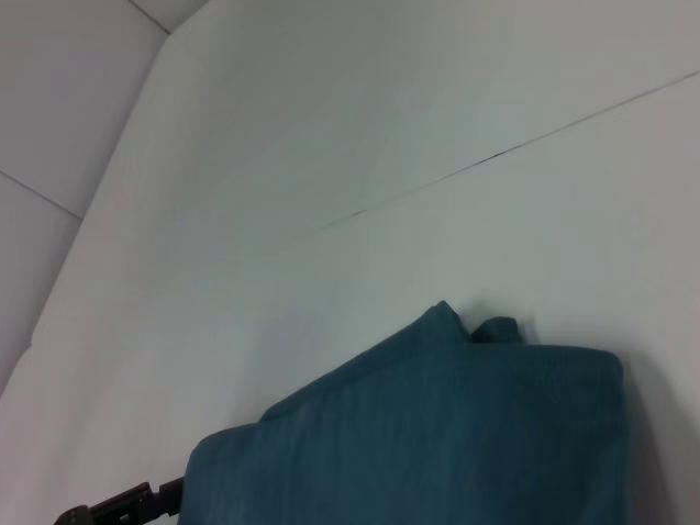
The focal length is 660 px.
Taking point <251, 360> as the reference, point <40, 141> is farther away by 496 mm.
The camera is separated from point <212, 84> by 867 mm.
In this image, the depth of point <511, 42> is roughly 450 mm.
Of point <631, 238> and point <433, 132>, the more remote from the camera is point <433, 132>.
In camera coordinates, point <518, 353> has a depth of 294 mm.
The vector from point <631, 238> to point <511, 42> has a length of 200 mm.
